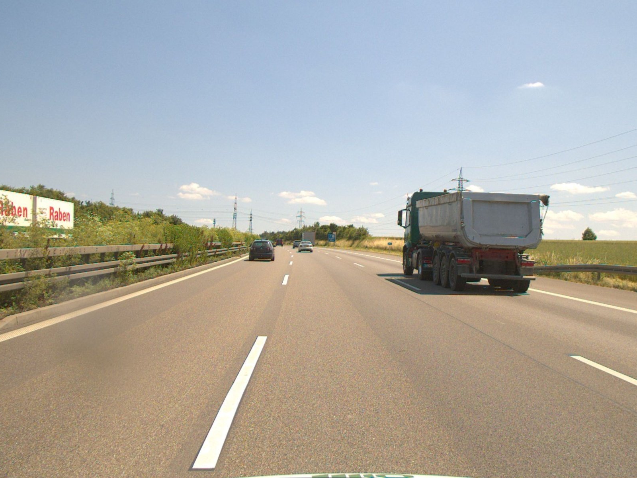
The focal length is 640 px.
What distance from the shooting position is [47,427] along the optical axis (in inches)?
207

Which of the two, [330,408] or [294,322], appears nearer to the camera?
[330,408]

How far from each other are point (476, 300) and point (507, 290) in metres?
3.83

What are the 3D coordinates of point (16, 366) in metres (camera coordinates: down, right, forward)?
(1.43, -3.54, 7.60)

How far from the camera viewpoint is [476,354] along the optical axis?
864 cm

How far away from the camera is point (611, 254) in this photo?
134 ft

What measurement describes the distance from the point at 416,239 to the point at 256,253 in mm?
17416

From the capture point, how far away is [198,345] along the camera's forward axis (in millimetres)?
9185

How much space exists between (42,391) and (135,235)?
16816 millimetres

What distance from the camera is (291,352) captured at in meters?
8.67

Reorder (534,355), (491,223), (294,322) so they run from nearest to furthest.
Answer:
1. (534,355)
2. (294,322)
3. (491,223)

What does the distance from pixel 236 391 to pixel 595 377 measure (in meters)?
4.04

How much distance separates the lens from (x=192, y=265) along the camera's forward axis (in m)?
30.1

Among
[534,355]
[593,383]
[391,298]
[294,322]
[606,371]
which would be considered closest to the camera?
[593,383]

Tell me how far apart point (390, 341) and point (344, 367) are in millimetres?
2312

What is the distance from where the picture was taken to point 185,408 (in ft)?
19.0

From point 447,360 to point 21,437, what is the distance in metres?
5.19

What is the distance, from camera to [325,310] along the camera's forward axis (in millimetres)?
13987

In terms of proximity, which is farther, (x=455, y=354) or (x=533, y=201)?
(x=533, y=201)

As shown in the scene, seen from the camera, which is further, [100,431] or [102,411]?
[102,411]

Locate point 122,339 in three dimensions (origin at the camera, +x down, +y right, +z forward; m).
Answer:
(1.43, -2.91, 9.64)

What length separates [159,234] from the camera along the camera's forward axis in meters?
27.7

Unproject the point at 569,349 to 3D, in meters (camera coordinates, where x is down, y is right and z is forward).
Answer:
(1.51, 3.60, 9.16)
